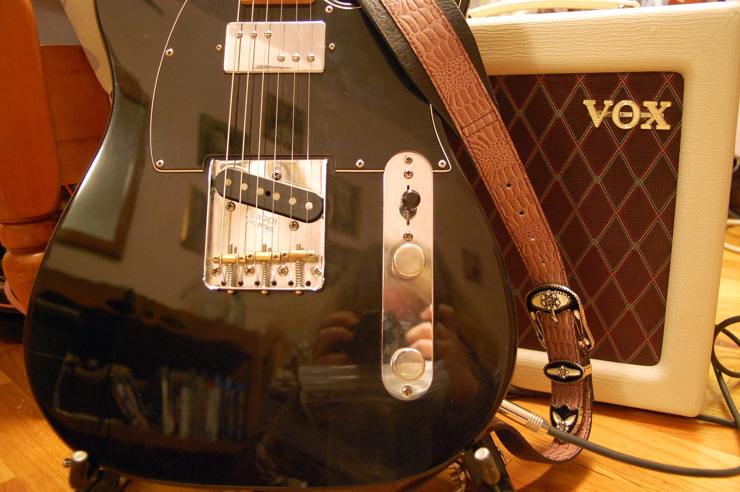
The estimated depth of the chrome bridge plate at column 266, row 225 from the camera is 354 mm.
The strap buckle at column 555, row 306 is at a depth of 380 mm.
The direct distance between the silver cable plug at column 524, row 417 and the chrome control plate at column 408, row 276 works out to 131 mm.
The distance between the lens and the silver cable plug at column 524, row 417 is 366 mm.
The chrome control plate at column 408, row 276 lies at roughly 334 mm from the camera.
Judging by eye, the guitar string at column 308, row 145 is 357 mm from the camera.
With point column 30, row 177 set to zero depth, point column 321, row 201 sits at -79 mm.
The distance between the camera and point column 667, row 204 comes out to 420 mm.
